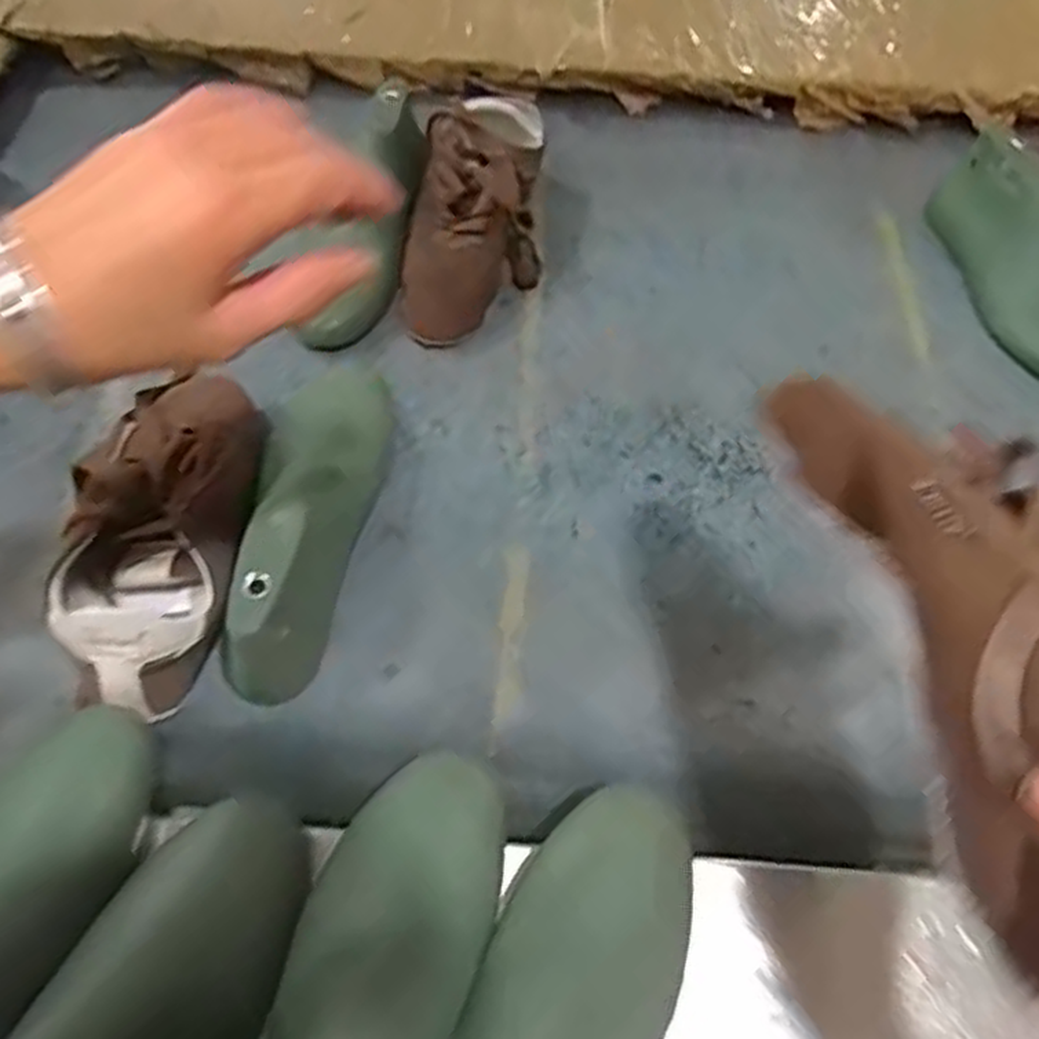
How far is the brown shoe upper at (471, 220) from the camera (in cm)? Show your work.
Opposite edges: (465, 99), (461, 340)
True size ≈ 20.7 cm
Size in pixels = √((465 − 461)² + (340 − 99)²) = 241 px
Focal length ≈ 870 px
Depth = focal length × true size ÷ size in pixels = 870 × 20.7 ÷ 241 = 74.7 cm
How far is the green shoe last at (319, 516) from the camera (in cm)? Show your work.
Opposite edges: (351, 366), (265, 706)
True size ≈ 22.9 cm
Size in pixels = √((351 − 265)² + (706 − 366)²) = 351 px
Depth = focal length × true size ÷ size in pixels = 870 × 22.9 ÷ 351 = 56.8 cm
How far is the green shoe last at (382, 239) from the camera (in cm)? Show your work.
Opposite edges: (424, 137), (294, 335)
True size ≈ 20.1 cm
Size in pixels = √((424 − 294)² + (335 − 137)²) = 237 px
Depth = focal length × true size ÷ size in pixels = 870 × 20.1 ÷ 237 = 73.8 cm
